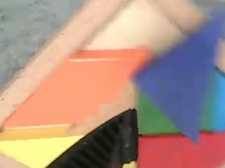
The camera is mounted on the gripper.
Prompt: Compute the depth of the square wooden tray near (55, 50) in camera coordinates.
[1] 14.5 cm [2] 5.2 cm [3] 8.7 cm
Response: 1

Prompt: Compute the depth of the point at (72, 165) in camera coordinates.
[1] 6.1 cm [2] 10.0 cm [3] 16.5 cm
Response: 2

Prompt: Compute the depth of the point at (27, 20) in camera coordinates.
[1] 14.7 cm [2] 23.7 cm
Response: 1

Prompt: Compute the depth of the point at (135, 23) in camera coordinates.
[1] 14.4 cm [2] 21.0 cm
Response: 1

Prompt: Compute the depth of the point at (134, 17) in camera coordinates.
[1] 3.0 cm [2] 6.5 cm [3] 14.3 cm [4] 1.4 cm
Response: 3

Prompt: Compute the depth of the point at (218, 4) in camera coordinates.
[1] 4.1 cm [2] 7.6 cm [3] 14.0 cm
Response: 3

